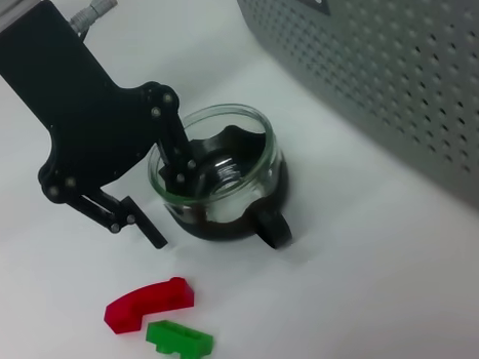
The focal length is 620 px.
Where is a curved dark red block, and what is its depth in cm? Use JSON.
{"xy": [171, 294], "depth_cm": 33.7}
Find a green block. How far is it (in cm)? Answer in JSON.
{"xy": [171, 337], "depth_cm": 31.7}
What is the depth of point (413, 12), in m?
0.251
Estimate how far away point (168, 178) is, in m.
0.336
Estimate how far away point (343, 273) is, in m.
0.320
